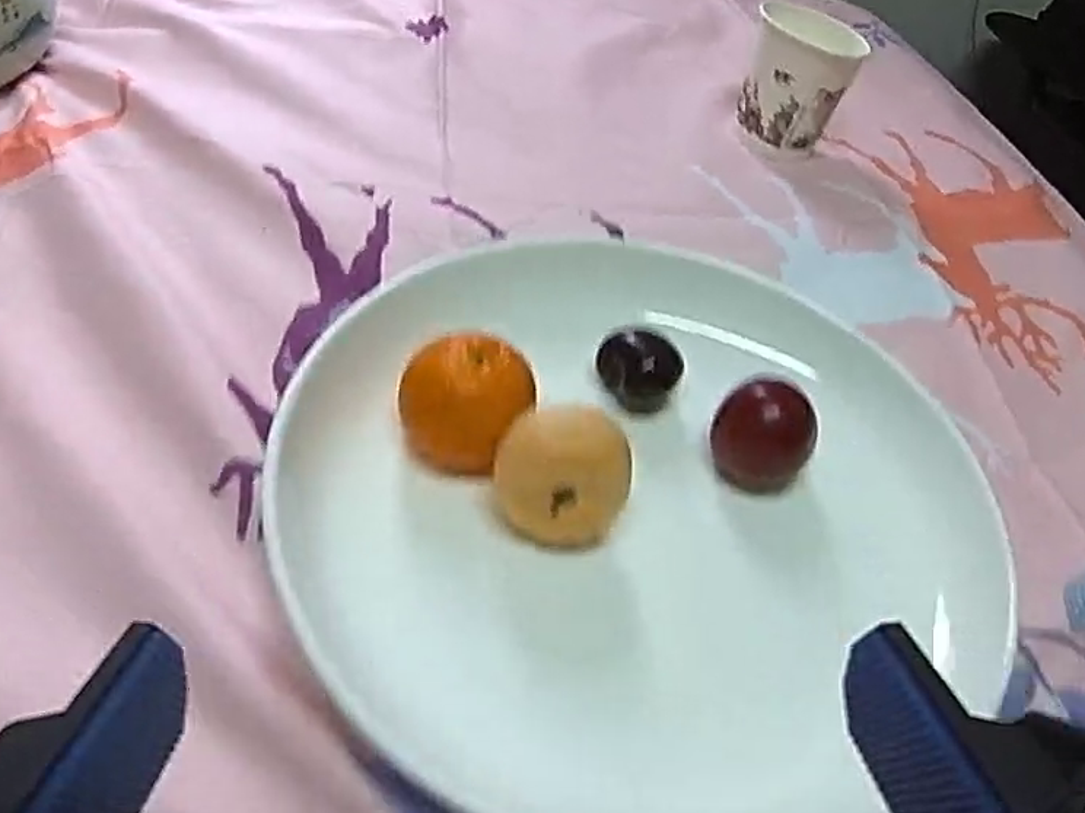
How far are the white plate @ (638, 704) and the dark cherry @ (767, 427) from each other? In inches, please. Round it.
About 4 inches
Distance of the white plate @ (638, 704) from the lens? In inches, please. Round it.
About 10 inches
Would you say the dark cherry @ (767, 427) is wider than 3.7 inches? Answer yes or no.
No
